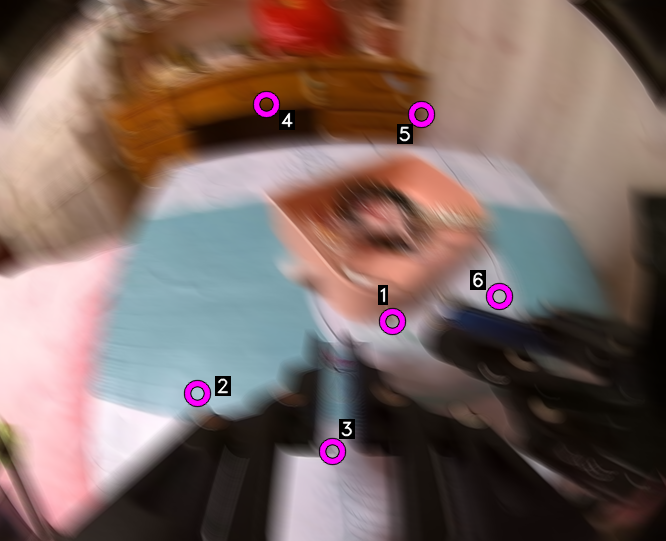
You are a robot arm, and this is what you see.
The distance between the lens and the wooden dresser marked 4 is 694 millimeters.
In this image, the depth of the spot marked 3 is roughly 147 millimeters.
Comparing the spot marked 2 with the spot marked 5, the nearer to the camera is the spot marked 2.
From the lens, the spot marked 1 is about 200 millimeters away.
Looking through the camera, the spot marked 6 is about 214 millimeters away.
